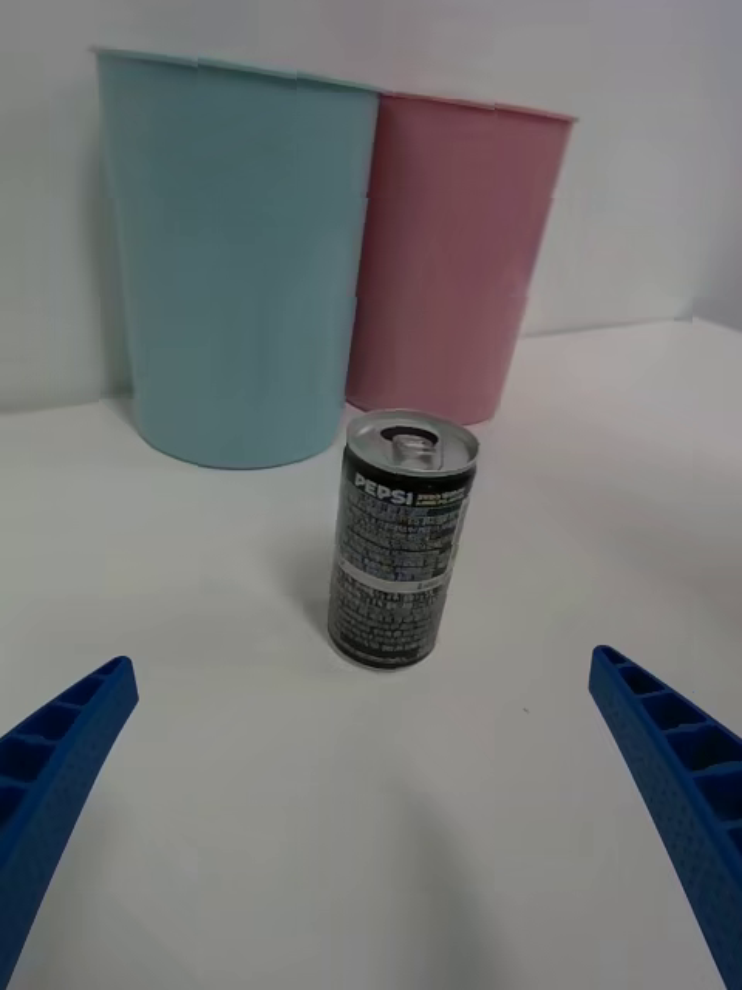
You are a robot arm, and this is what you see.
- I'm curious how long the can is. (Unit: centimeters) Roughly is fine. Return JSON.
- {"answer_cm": 11}
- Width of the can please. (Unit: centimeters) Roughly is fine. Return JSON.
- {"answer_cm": 5}
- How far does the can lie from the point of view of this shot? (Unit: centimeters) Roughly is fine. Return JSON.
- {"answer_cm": 23}
